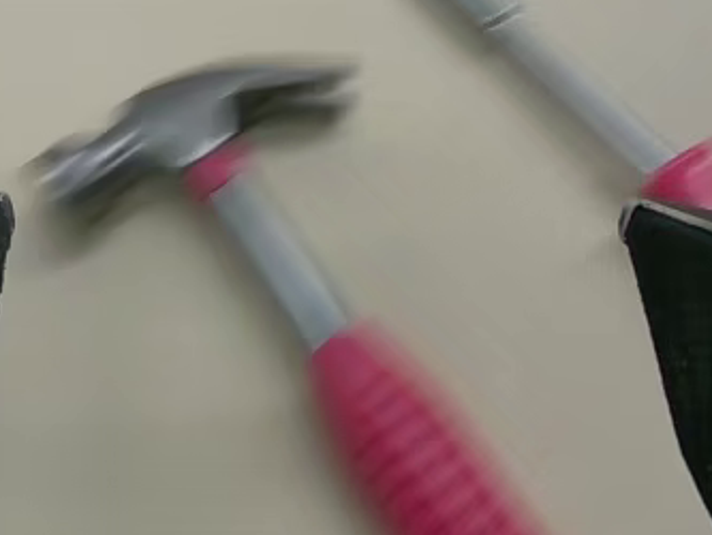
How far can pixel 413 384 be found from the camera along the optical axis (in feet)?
0.513

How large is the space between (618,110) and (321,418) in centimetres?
10.4

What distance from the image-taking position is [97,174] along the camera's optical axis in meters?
0.183

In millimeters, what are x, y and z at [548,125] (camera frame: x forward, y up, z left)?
(206, 34, -45)

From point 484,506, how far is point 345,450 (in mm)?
28

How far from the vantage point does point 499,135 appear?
0.672ft

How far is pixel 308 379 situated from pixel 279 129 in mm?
69

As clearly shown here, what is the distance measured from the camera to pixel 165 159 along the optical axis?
18.7 cm

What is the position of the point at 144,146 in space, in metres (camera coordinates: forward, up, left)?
(0.186, 0.027, 0.048)

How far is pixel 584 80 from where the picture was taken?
212 mm

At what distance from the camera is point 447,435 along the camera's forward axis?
0.151 m

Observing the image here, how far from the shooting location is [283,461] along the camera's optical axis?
0.163 m

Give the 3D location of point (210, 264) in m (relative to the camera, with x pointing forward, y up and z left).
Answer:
(0.187, 0.001, 0.033)

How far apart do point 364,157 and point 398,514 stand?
0.089m

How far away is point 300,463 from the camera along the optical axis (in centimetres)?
16.3

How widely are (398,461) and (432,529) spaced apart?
1.3 centimetres

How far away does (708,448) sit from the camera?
0.282 feet

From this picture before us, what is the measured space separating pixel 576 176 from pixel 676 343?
110mm
